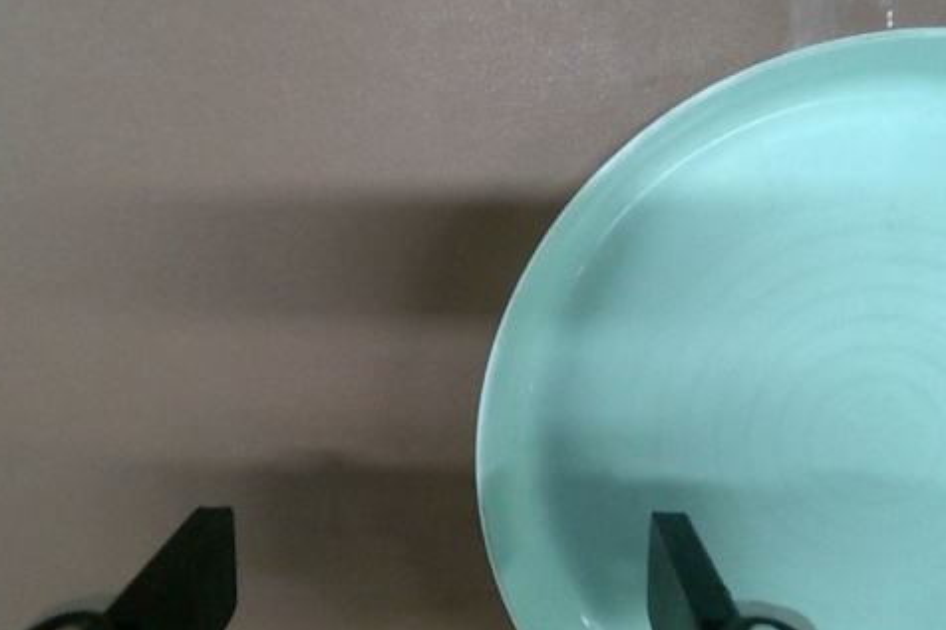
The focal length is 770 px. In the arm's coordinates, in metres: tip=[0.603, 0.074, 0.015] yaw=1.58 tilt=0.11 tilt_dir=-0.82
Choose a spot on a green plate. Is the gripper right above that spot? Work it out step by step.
Green plate: pixel (843, 354)
Spot straight below the gripper: (455, 485)
Gap right in the picture ≈ 0.088 m
Gap up in the picture ≈ 0.034 m
Picture right, in the arm's axes = (cos(yaw), sin(yaw)) = (cos(1.58), sin(1.58)) = (-0.009, 1.000)
Picture up, in the arm's axes = (-sin(yaw), cos(yaw)) = (-1.000, -0.009)
Move = gap right × picture right + gap up × picture up = 0.088 × (-0.009, 1.000) + 0.034 × (-1.000, -0.009) = (-0.035, 0.088) m
Target = tip + move = (0.603, 0.074) + (-0.035, 0.088) = (0.568, 0.162) m
Length of the move = √((-0.035)² + 0.088²) = 0.095 m
Lined up (within 0.02 m)? 0.095 ≥ 0.02, so no
